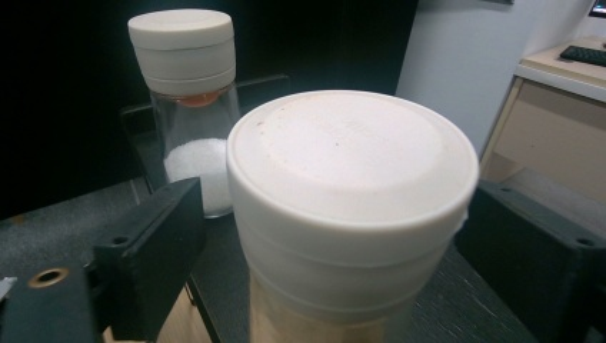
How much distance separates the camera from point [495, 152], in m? 1.401 m
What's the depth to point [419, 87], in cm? 158.9 cm
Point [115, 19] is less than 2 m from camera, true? yes
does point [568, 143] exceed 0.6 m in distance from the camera yes
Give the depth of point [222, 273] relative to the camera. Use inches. 8.0 in
